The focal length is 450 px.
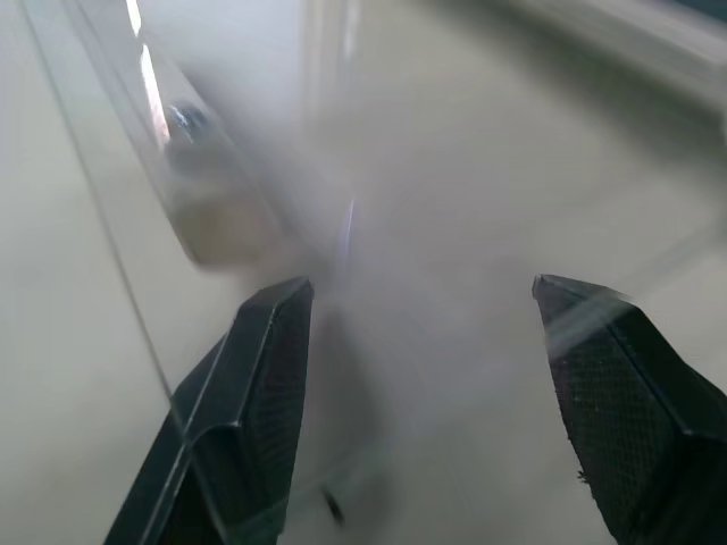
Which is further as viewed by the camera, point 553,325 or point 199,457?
point 553,325

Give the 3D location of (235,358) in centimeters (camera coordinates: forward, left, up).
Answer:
(6.6, 1.8, -1.3)

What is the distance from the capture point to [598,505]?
2.88 inches

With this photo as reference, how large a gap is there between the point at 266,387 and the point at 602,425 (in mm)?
55

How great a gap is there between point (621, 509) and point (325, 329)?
0.065 m

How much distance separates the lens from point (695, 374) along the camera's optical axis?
0.208 ft

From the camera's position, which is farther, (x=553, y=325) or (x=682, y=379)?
(x=553, y=325)

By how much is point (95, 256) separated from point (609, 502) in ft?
0.424

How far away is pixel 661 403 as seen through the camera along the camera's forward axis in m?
0.060

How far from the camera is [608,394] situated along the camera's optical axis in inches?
2.82

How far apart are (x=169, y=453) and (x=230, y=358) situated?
0.049 ft

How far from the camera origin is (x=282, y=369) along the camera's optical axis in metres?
0.073

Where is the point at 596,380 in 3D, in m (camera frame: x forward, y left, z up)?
(0.075, -0.040, -0.018)

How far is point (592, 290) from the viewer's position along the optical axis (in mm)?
82

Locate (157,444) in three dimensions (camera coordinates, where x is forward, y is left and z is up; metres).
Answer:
(0.061, 0.028, -0.024)

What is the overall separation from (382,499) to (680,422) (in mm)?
49

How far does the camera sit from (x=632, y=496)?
0.216 feet

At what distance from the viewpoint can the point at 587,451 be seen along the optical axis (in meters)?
0.077

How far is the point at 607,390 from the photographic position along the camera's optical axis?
0.072 meters

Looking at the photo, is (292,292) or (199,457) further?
(292,292)

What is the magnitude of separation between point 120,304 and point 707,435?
0.119 meters
